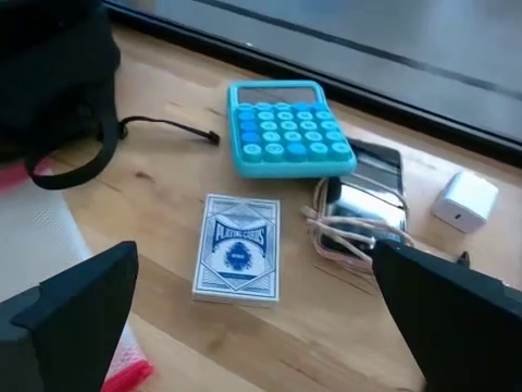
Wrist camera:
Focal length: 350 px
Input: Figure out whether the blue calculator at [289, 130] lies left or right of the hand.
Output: Right
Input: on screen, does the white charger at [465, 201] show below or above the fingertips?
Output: Above
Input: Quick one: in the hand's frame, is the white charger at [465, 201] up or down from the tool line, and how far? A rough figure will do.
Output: Down by 2 in
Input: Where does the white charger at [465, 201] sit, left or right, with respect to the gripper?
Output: Right
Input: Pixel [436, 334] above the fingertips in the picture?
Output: No
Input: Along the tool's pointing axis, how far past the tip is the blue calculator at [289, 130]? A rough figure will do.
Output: ~9 in
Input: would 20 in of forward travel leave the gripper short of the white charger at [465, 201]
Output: No
